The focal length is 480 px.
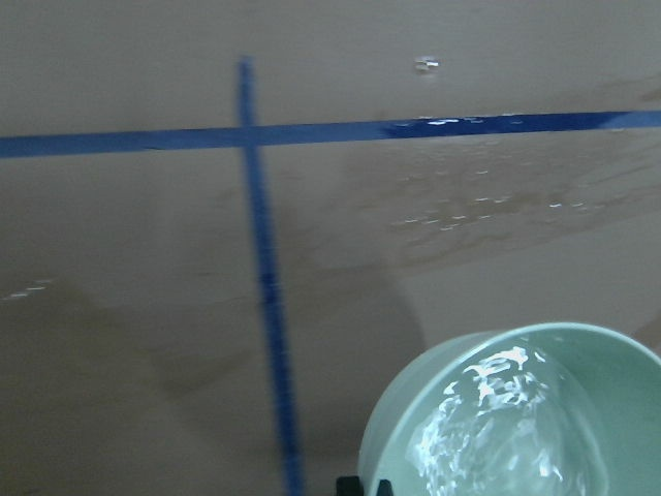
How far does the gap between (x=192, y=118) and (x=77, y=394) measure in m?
0.14

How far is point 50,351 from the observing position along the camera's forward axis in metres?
0.22

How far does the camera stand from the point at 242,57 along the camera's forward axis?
0.24 m

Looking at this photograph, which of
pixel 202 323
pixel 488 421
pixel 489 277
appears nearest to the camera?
pixel 488 421

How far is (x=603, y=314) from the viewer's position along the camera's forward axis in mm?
270

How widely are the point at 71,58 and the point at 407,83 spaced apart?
0.540ft

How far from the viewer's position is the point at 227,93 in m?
0.24

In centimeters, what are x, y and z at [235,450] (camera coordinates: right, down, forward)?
(-4.6, 9.7, 23.4)

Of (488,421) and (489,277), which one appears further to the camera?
(489,277)

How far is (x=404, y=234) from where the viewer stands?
25.1 cm

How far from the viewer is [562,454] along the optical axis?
0.680 ft

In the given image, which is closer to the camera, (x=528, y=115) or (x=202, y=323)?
(x=202, y=323)

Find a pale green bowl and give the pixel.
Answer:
[398,439]

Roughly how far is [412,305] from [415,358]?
2.7 centimetres

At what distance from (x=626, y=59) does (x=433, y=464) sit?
9.89 inches

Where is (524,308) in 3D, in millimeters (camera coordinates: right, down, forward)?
(105, 31, 261)

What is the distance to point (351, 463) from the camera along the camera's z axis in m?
0.24

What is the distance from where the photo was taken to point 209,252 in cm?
23.5
